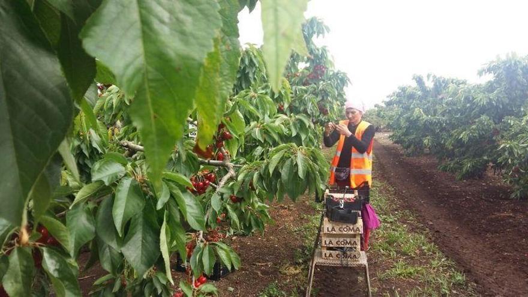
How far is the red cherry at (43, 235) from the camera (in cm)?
112.8
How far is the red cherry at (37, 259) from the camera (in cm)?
114.6
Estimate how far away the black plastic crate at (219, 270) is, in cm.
396.5
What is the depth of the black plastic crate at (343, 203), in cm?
343.0
